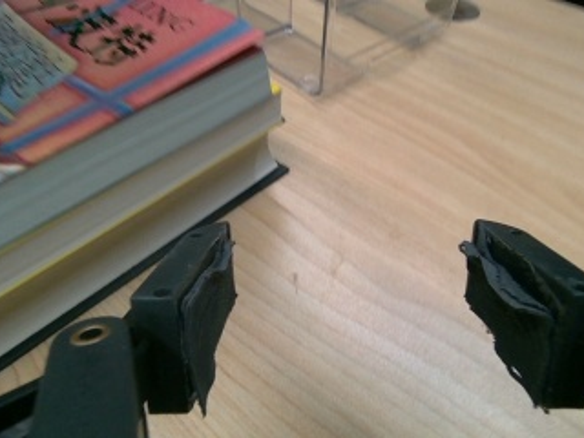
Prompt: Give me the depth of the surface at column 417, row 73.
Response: 0.271 metres

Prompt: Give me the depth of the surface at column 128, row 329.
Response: 0.067 metres

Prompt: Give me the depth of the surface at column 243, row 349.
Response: 0.155 metres

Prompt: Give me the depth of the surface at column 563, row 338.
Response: 0.064 metres

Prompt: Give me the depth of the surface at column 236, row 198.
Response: 0.199 metres

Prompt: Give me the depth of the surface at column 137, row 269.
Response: 0.174 metres

